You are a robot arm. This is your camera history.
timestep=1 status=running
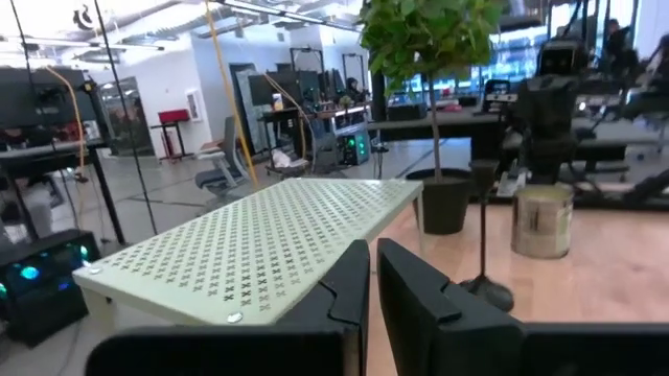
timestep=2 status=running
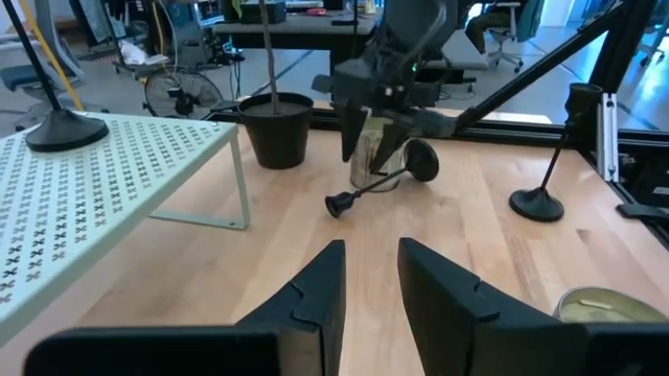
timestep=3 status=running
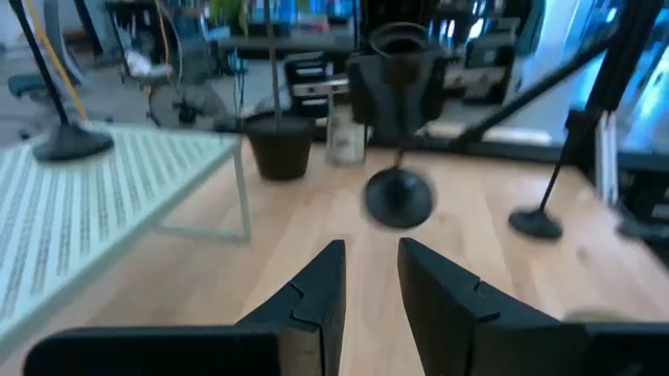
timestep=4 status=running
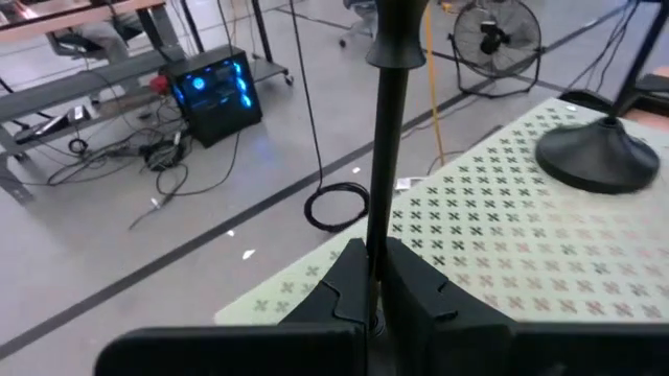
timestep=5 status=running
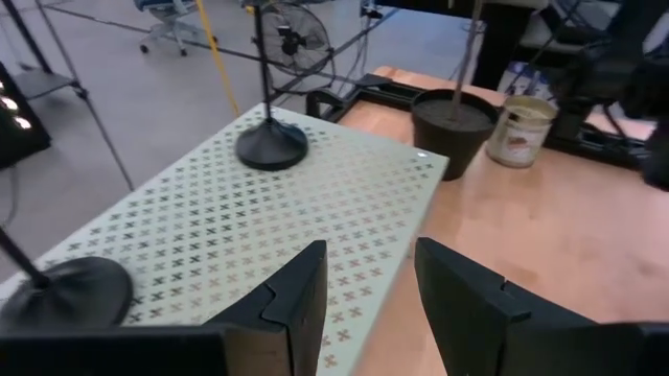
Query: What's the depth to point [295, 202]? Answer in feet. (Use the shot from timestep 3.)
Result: Point [295, 202] is at a depth of 1.7 ft.
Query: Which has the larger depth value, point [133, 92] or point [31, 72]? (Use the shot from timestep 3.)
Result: Of point [133, 92] and point [31, 72], the more distant from the viewpoint is point [133, 92].
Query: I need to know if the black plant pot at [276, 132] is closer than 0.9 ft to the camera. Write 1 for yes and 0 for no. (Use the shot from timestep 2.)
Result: 0
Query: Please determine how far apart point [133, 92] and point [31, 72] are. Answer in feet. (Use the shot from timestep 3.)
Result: distance from point [133, 92] to point [31, 72] is roughly 3.5 ft
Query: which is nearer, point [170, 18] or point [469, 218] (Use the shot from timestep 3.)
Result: For point [170, 18] versus point [469, 218], closer to the camera is point [469, 218].
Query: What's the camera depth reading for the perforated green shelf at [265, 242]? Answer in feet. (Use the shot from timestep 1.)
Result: The image puts the perforated green shelf at [265, 242] at a depth of 1.0 ft.
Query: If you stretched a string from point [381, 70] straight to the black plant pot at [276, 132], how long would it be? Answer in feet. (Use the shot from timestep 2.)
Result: From point [381, 70] to the black plant pot at [276, 132] it is 0.7 ft.
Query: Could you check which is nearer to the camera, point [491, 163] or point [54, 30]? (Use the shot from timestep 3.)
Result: The nearer to the camera, of point [491, 163] and point [54, 30], is point [491, 163].
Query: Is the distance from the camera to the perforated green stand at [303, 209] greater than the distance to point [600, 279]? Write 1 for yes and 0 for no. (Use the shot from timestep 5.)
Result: 0
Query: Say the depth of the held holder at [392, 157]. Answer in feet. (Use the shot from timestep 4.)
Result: Measured from the camera, the held holder at [392, 157] is 0.3 ft away.
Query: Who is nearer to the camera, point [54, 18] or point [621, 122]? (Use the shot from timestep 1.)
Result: From the camera's viewpoint, the closer of point [54, 18] and point [621, 122] is point [621, 122].
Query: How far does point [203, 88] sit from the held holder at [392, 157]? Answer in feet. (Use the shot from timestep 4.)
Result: The held holder at [392, 157] and point [203, 88] sit about 7.1 ft from each other.
